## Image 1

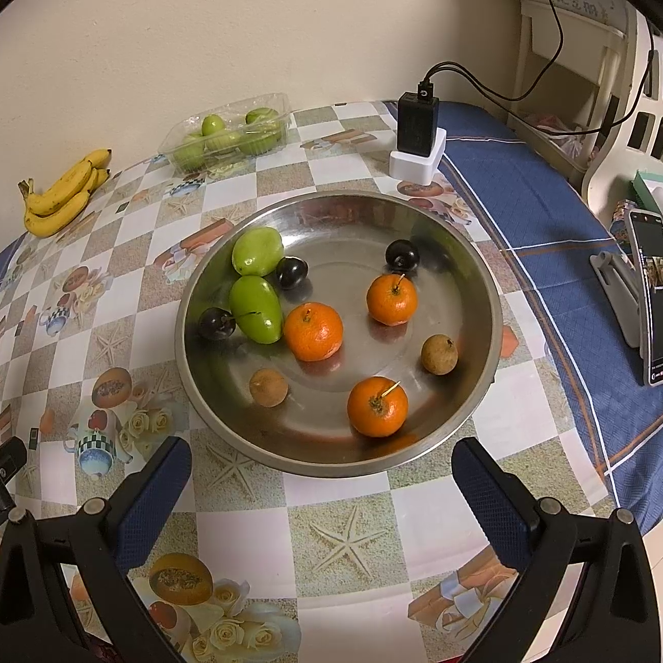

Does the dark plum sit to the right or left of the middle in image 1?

left

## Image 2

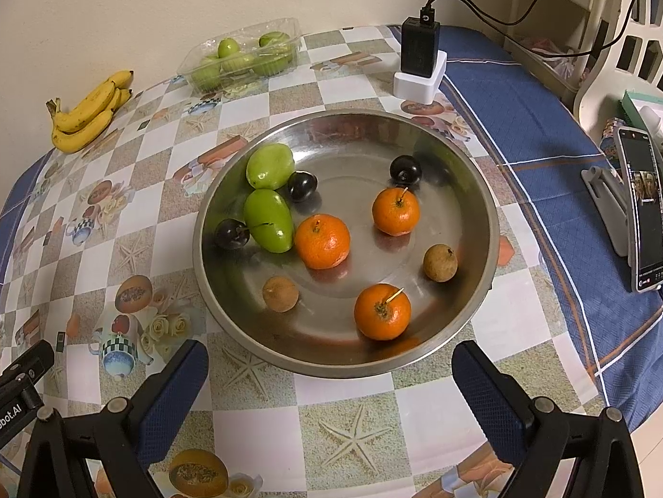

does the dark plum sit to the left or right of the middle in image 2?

left

